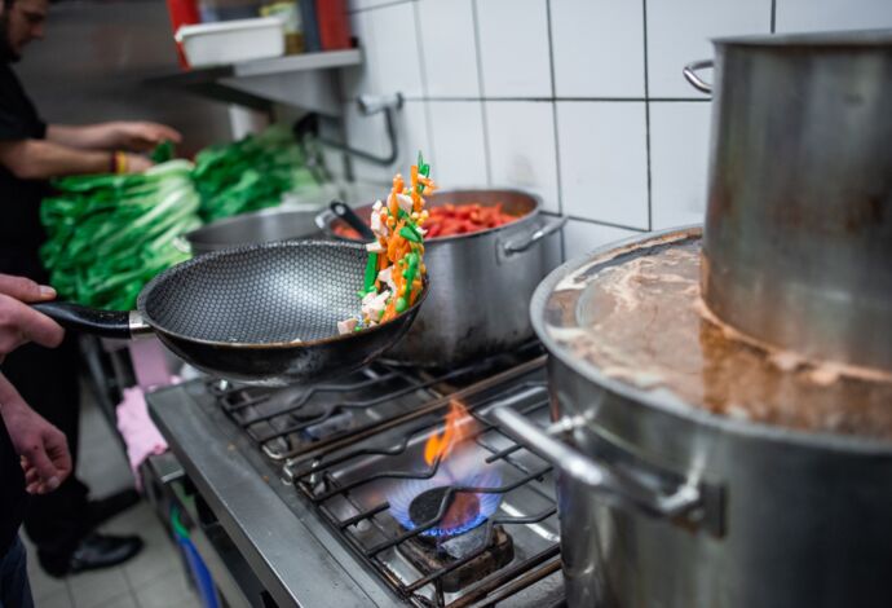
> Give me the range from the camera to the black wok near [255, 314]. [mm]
Somewhere near 1426mm.
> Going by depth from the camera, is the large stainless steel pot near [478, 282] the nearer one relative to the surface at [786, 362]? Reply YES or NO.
NO
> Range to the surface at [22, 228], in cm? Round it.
The depth is 228cm.
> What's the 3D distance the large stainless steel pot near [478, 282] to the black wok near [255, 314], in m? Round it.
I'd say 0.31m.
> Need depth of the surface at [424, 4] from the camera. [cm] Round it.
I'd say 190cm.
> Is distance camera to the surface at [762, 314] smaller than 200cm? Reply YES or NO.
YES
